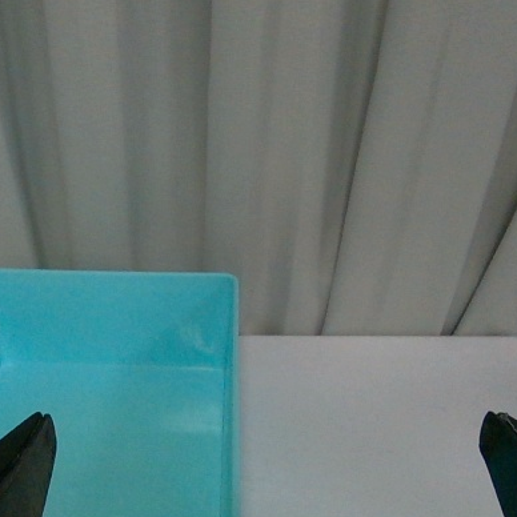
Operator: tcp to the teal bin at (125,356) along the approach axis, how far
Reply in plain English.
Robot: 340 millimetres.
Operator: Should the TCP slide left or right to align with the teal bin at (125,356)? Reply in plain English.
Robot: left
